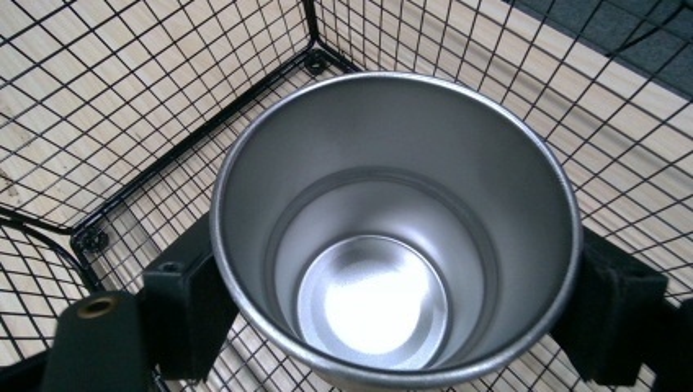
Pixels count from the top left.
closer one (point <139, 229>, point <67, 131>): Point <139, 229>.
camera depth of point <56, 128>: 24.9 centimetres.
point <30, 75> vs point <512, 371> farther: Point <30, 75>.
